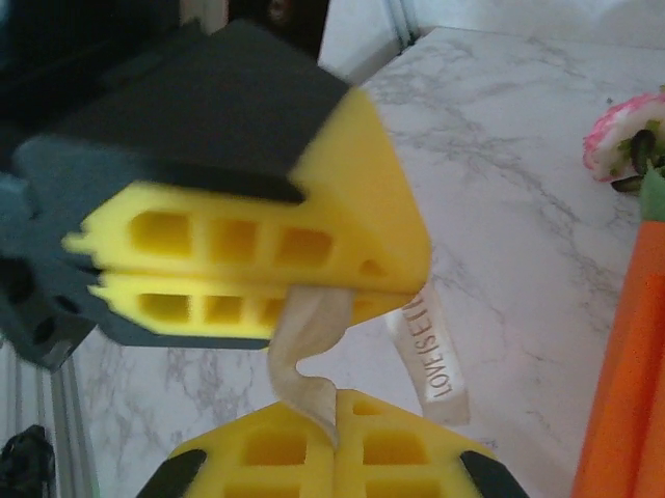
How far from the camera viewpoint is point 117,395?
1.402 ft

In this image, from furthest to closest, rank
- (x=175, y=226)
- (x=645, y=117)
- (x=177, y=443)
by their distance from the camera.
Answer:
(x=177, y=443), (x=645, y=117), (x=175, y=226)

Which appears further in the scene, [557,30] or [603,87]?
[557,30]

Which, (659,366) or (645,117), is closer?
(659,366)

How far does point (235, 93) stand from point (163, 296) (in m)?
0.04

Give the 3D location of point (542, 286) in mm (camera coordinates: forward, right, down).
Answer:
(319, 165, 27)

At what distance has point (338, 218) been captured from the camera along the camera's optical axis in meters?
0.06

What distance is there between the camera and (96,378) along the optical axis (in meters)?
0.46

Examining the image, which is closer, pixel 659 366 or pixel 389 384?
pixel 659 366

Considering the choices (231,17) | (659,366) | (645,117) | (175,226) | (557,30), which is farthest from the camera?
(557,30)

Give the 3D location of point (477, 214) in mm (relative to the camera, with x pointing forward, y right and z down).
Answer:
(388, 138, -36)

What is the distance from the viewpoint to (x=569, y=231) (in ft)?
1.11

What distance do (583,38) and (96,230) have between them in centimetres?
59.2

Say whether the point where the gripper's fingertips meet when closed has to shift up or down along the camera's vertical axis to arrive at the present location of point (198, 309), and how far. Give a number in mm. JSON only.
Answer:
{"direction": "up", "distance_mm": 25}

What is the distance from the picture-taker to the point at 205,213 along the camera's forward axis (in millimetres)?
60

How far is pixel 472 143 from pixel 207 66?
43.1cm

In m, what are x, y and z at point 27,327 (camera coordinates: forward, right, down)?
(0.084, -0.063, 0.016)

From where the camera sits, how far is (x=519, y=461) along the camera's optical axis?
0.834ft

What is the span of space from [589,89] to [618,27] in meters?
0.08

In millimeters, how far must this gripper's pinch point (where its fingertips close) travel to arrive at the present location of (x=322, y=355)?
272

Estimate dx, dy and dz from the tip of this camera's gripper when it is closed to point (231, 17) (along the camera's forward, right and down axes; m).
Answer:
(0.026, -0.030, -0.105)

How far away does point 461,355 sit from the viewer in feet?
1.02

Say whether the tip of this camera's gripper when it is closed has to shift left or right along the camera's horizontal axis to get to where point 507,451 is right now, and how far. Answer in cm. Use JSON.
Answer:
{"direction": "right", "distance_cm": 11.2}

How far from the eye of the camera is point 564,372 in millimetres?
275

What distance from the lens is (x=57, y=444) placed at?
0.42 metres

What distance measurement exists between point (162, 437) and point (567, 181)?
439 mm

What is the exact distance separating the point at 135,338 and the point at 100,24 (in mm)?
60
